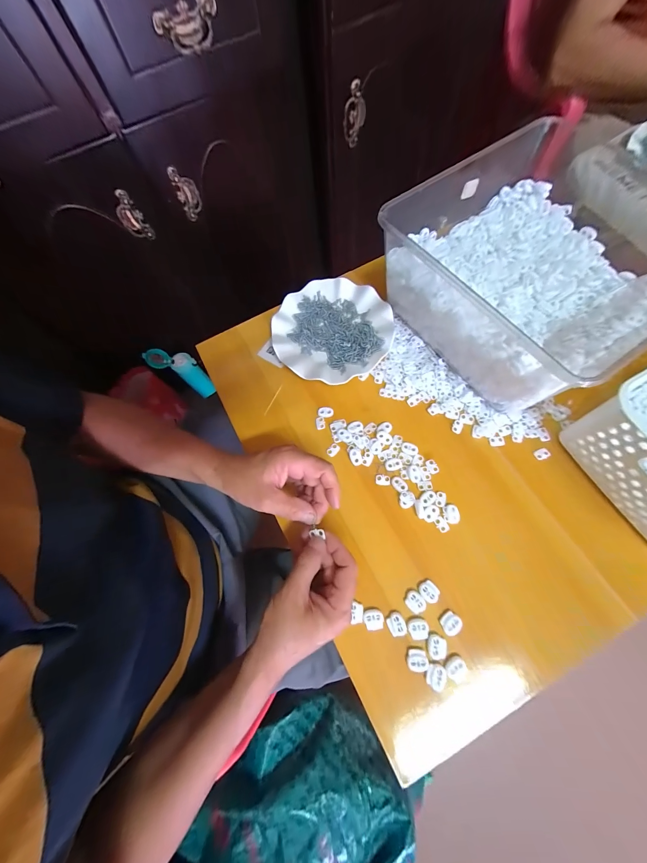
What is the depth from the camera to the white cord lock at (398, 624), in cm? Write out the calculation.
Edges: (396, 611), (396, 637)
True size across the view ≈ 2.9 cm
Apparent size = 637 - 611 = 26 px
Focal length ≈ 280 px
Depth = focal length * true size / apparent size = 280 * 2.9 / 26 = 31.2 cm
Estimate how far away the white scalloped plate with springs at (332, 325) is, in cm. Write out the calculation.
Edges: (271, 331), (394, 331)
True size across the view ≈ 19.2 cm
Apparent size = 394 - 271 = 123 px
Depth = focal length * true size / apparent size = 280 * 19.2 / 123 = 43.7 cm
